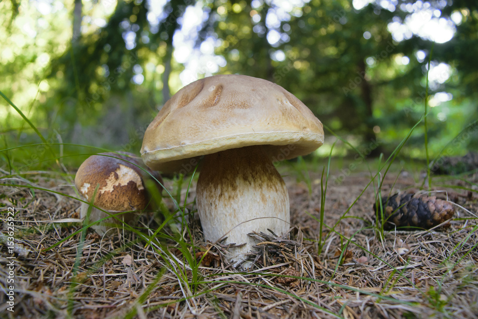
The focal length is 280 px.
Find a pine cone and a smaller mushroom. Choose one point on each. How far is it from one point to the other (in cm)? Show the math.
Pine cone: pixel (414, 211), depth ≈ 25.5 cm
Smaller mushroom: pixel (113, 187), depth ≈ 24.1 cm
Offset across the image ≈ 26.6 cm
Depth offset = 25.5 − 24.1 = 1.4 cm
Straight-line distance = √(offset across the image² + depth offset²) = √(26.6² + 1.4²) = 26.6 cm
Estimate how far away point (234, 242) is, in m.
0.240
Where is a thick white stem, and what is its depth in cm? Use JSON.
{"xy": [241, 198], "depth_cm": 24.1}
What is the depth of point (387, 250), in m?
0.247
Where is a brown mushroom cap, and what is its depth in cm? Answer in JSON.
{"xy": [230, 122], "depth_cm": 19.5}
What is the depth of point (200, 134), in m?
0.194
